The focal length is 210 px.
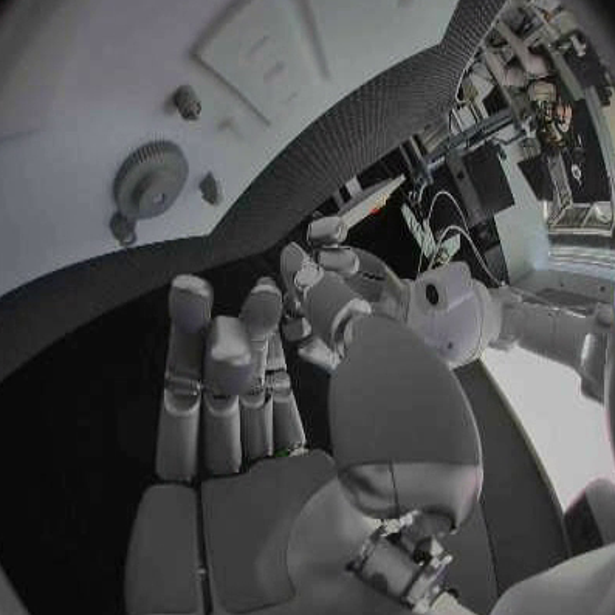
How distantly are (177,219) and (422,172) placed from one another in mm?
1192

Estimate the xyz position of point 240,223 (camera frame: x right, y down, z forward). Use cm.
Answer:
(-12.5, -12.8, 37.5)

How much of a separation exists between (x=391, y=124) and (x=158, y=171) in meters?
0.423

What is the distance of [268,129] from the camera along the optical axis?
0.186m

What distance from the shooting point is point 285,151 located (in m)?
0.253

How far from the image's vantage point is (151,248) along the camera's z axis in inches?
8.35

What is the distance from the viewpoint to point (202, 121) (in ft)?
0.407

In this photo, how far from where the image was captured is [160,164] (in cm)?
11.4

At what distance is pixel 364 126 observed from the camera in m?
0.310

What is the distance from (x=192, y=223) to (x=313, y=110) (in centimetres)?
18.1

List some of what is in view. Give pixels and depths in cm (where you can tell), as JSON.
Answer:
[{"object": "board", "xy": [81, 54]}, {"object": "gear", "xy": [146, 178], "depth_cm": 11.2}]

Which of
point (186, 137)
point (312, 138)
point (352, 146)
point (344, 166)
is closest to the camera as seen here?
point (186, 137)

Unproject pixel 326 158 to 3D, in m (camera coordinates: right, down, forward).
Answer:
(0.034, -0.222, 0.356)

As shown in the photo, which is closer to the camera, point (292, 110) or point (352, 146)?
point (292, 110)

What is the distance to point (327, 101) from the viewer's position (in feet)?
0.635

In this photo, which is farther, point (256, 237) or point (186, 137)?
point (256, 237)

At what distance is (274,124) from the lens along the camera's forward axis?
18.5cm

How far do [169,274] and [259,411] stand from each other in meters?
0.311
